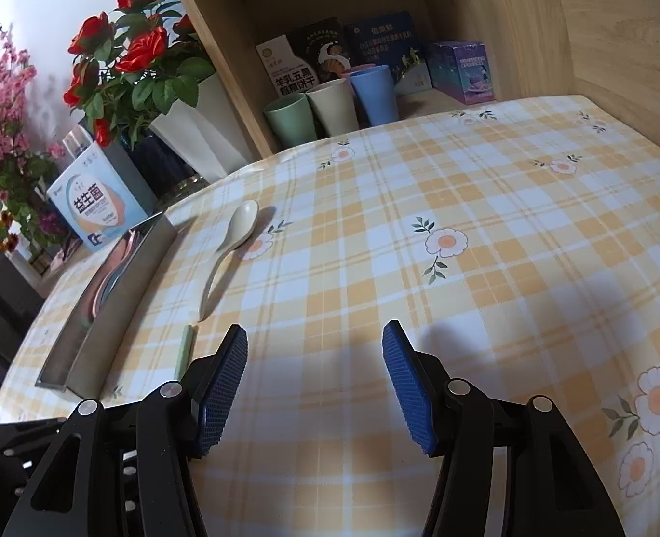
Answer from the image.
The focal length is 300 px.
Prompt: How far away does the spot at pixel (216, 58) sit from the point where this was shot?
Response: 30.3 centimeters or so.

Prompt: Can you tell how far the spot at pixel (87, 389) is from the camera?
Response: The spot at pixel (87, 389) sits about 18.5 centimeters away.

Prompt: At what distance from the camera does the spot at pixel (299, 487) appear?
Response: That's 11.5 centimeters.

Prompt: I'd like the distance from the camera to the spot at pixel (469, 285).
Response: Looks like 16.4 centimeters.

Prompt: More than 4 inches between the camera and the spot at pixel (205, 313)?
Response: Yes.

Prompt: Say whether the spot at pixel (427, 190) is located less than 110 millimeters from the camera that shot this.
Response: No.

